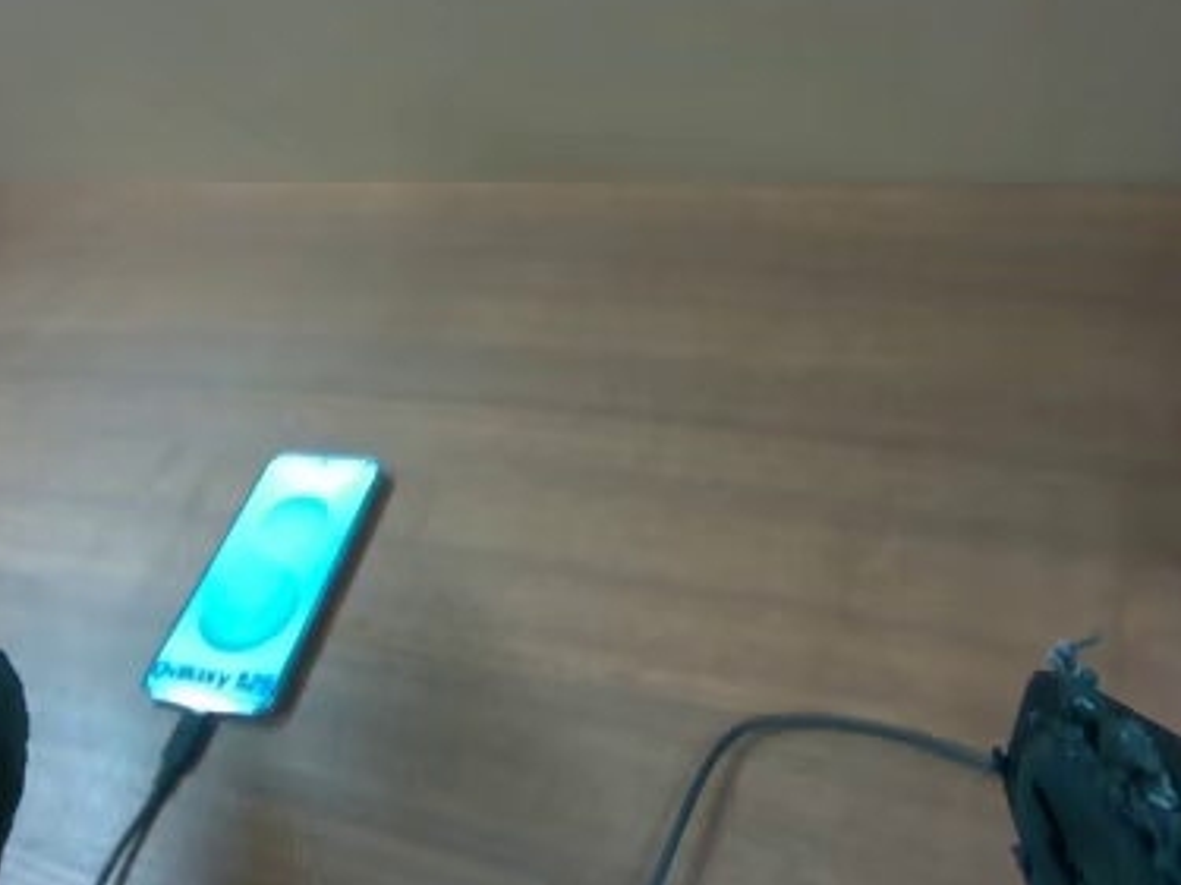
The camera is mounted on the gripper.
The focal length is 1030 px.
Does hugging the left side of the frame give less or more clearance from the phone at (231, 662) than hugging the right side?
less
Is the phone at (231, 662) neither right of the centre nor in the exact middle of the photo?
yes
